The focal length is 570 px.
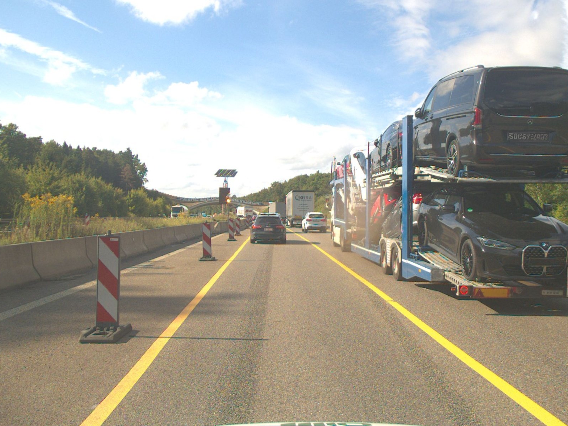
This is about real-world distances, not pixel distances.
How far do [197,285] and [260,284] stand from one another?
1.34 meters

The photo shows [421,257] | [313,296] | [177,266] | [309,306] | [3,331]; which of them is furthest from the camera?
[177,266]

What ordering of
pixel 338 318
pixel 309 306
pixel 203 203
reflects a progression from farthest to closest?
1. pixel 203 203
2. pixel 309 306
3. pixel 338 318

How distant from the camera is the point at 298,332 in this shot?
7441 millimetres

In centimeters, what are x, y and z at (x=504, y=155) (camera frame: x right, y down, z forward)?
(345, -86, 886)

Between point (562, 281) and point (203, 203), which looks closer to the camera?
point (562, 281)

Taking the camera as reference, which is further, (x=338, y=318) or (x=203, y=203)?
(x=203, y=203)

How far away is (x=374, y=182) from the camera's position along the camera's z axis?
54.8 ft

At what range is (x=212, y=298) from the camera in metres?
10.2

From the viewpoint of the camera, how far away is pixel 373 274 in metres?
14.4

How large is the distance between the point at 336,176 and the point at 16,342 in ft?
65.0

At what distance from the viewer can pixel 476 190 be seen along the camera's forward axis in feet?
33.3

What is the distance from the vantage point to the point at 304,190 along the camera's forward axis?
2559 inches

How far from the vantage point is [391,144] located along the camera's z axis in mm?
15356

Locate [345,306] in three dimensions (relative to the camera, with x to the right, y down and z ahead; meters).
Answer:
(1.02, 1.48, 9.54)

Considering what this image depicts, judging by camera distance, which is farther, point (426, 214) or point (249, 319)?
point (426, 214)

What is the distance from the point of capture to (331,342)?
676cm

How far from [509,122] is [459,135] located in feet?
4.25

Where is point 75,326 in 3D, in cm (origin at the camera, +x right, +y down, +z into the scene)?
(-254, 132, 705)

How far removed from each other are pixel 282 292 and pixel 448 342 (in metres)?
4.65

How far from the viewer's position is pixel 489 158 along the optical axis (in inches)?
350

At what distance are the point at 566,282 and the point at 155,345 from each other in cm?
633

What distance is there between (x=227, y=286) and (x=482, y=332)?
19.7ft
